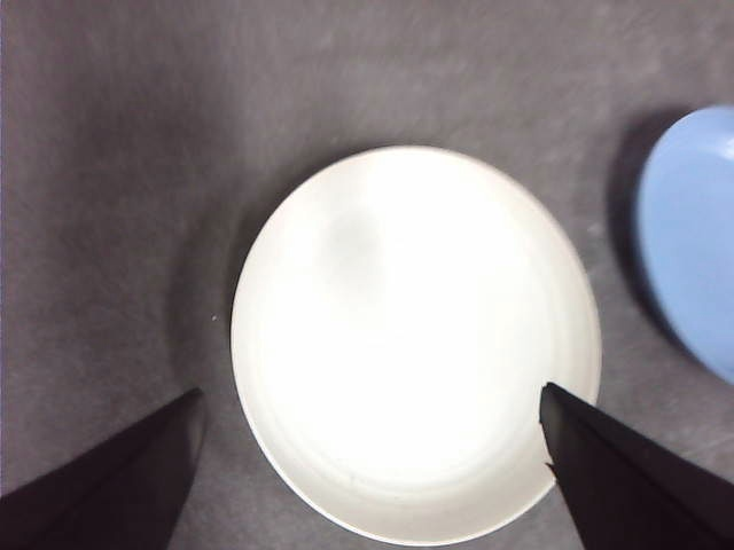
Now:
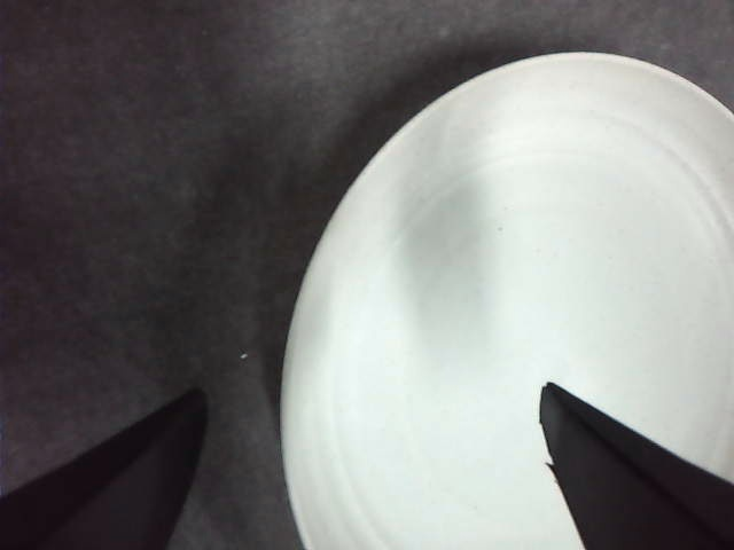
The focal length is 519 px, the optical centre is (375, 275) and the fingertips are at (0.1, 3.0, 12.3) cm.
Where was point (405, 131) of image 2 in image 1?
[314, 178]
